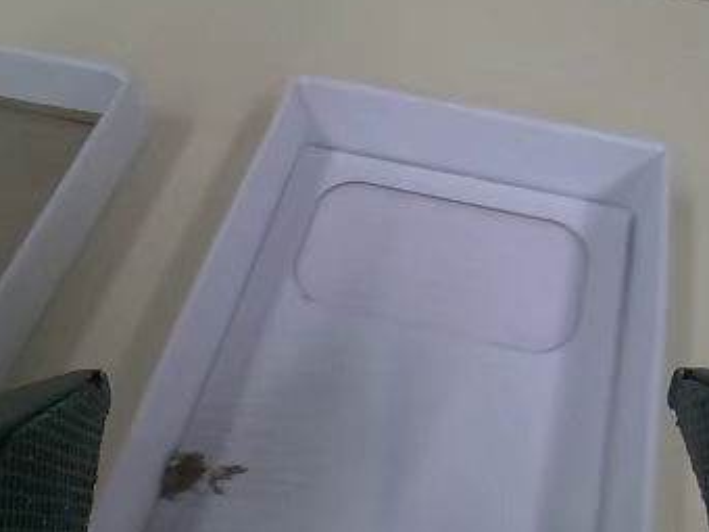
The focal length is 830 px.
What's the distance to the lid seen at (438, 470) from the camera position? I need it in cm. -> 17.9 centimetres
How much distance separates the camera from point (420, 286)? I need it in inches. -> 8.3 inches
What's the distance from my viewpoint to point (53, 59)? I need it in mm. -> 238 millimetres
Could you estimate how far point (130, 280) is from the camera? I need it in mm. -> 211 millimetres
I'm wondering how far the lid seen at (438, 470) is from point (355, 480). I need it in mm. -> 19 millimetres
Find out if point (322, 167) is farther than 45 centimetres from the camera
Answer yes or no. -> No
